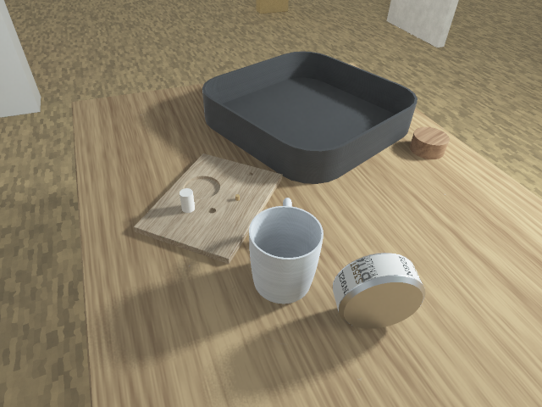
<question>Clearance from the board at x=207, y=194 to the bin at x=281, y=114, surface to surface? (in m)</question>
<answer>Roughly 0.006 metres.</answer>
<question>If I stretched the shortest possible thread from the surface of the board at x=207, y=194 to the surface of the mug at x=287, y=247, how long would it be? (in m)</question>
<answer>Roughly 0.032 metres.</answer>
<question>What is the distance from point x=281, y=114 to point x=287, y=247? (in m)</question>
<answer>Roughly 0.349 metres.</answer>
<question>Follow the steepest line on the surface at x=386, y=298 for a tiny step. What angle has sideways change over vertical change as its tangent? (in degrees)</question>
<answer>Roughly 0 degrees.</answer>
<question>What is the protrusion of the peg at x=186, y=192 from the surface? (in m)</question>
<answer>Roughly 0.028 metres.</answer>
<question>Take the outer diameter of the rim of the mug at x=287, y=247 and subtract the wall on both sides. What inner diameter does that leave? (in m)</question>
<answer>Roughly 0.072 metres.</answer>
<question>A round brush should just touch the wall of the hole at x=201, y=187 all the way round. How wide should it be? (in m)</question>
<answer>Roughly 0.052 metres.</answer>
